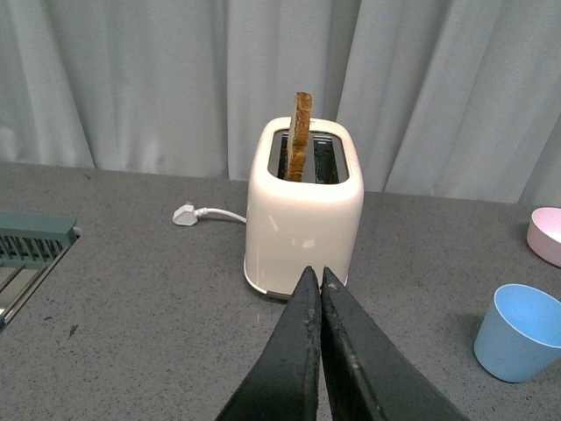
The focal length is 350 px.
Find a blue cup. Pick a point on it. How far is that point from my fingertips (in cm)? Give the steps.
Where the fingertips would meet: pixel (315, 279), depth ≈ 10.2 cm
Blue cup: pixel (519, 337), depth ≈ 32.7 cm
Ahead = object depth − fingertip depth = 32.7 − 10.2 = 22.5 cm
Right of the fingertips ≈ 21.6 cm
Down from the fingertips ≈ 9.6 cm
Straight-line distance = √(ahead² + right² + down²) = √(22.5² + 21.6² + 9.6²) = 32.6 cm
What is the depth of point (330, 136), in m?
0.48
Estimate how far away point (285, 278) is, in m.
0.41
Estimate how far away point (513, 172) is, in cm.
64.2
